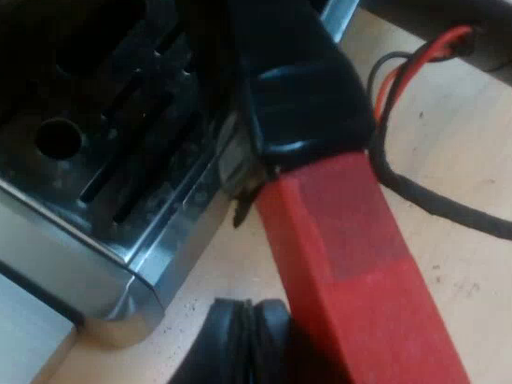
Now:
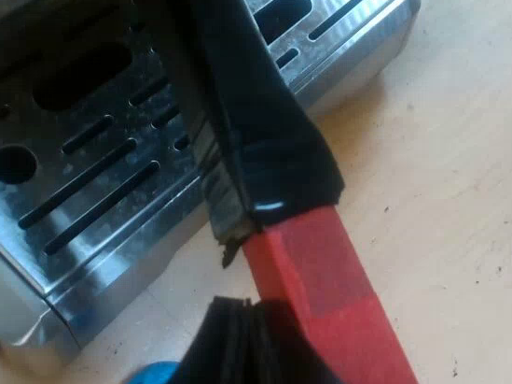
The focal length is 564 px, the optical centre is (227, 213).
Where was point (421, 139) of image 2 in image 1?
hidden
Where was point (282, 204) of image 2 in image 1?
moved
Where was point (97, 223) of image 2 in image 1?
[156, 184]
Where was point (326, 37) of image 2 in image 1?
out of view
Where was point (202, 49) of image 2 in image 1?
moved
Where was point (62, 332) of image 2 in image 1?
[149, 297]
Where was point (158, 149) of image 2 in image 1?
[195, 96]
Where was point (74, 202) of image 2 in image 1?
[128, 166]
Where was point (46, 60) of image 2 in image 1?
[60, 24]
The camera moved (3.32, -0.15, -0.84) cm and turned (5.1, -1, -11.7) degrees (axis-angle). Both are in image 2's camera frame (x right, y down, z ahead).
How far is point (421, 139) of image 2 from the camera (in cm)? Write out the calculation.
Same point in image 1: hidden, so can't triangulate
Estimated depth ≈ 39.4 cm
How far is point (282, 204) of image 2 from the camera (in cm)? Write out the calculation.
Same point in image 1: it moved, so can't triangulate
Estimated depth ≈ 10.5 cm
